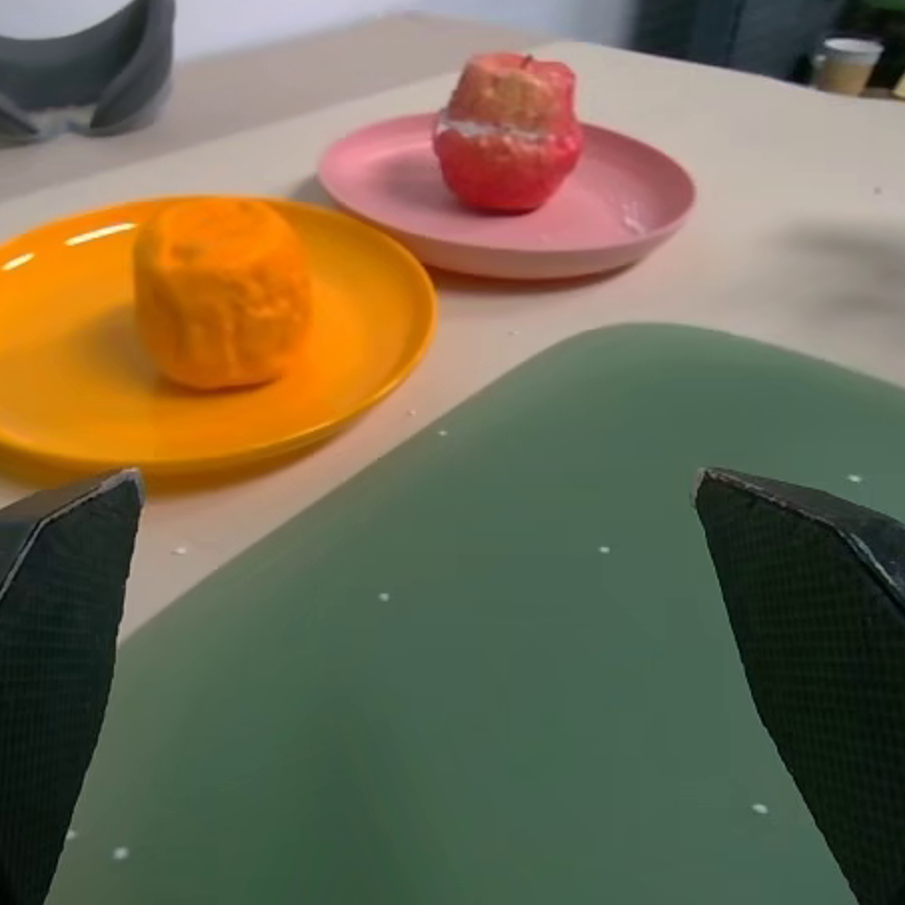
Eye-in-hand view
Looking at the orange-yellow fruit at [222, 276], how wide is it? Report lengths in centimetres.
Answer:
6.0
Tell which is farther away: the orange-yellow fruit at [222, 276] or the yellow plate.
Answer:
yellow plate
